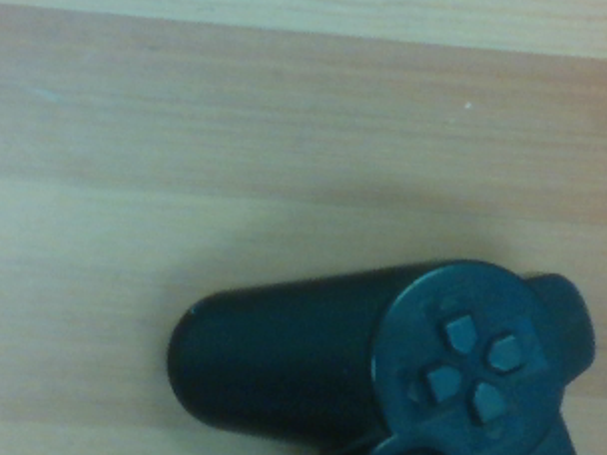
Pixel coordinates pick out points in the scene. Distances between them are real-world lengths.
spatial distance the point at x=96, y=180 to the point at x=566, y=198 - 11.3 cm
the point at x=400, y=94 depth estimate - 29.2 cm
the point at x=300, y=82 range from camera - 28.9 cm
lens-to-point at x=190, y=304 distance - 28.3 cm
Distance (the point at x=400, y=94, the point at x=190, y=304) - 7.1 cm
